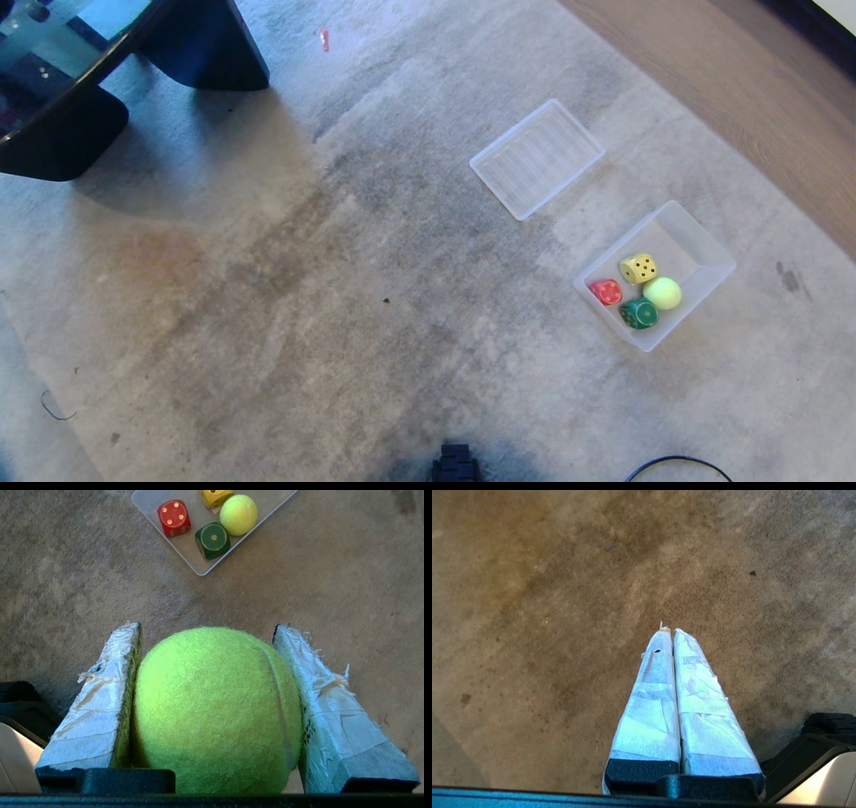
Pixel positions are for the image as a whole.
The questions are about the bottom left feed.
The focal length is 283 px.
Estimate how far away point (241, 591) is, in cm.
55.2
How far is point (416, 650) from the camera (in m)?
0.566
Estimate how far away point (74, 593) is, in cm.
56.0
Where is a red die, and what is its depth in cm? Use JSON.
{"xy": [174, 517], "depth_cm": 49.1}
